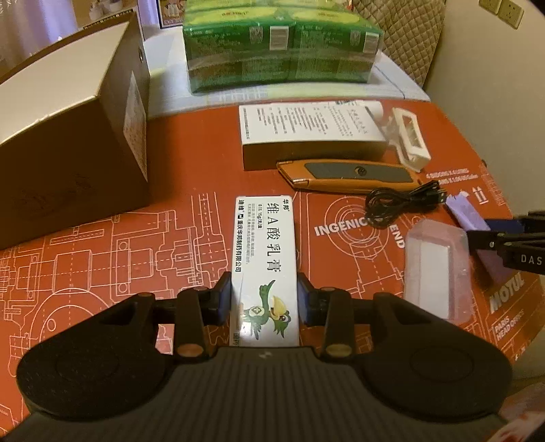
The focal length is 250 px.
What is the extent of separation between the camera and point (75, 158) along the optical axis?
0.454ft

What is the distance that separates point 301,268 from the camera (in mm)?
191

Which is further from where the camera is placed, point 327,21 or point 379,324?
point 327,21

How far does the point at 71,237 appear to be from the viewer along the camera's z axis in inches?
7.51

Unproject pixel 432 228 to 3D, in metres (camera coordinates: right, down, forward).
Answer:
(0.162, 0.012, 0.209)

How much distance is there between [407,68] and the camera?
0.67 metres

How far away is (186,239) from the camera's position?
0.653 feet

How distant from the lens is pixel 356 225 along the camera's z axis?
0.21 m

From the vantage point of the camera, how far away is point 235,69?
0.913ft

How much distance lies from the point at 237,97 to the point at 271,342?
28.0cm

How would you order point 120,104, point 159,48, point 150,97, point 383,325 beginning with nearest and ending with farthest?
point 383,325, point 120,104, point 150,97, point 159,48

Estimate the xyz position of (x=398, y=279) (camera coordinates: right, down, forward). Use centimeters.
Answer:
(11.1, 5.4, 18.7)

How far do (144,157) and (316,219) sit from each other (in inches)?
6.67

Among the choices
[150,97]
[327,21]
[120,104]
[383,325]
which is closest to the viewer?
[383,325]

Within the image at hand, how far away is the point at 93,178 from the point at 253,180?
14.0 centimetres

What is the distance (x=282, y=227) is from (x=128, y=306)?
10.4 centimetres

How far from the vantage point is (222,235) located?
20.3cm

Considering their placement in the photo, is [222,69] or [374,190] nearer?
[374,190]

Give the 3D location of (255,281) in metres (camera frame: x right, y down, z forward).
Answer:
(-0.006, 0.037, 0.142)

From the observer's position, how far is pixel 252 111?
0.759 ft

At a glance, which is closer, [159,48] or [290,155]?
[290,155]

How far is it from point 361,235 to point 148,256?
179mm

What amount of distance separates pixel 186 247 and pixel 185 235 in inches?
0.43
